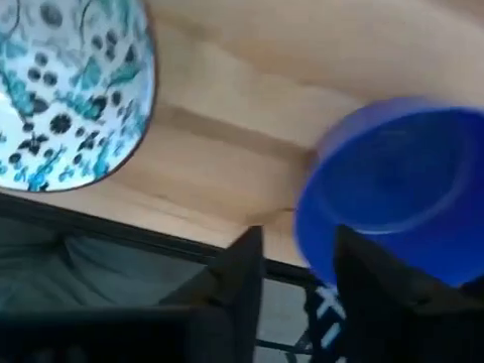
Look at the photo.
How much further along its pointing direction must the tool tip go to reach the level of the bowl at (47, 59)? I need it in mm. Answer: 47
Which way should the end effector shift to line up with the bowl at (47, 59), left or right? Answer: left
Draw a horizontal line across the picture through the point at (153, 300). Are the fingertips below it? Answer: no
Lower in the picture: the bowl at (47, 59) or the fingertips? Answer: the fingertips
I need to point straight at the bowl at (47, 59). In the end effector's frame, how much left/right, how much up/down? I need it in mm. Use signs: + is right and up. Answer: (-103, 56)
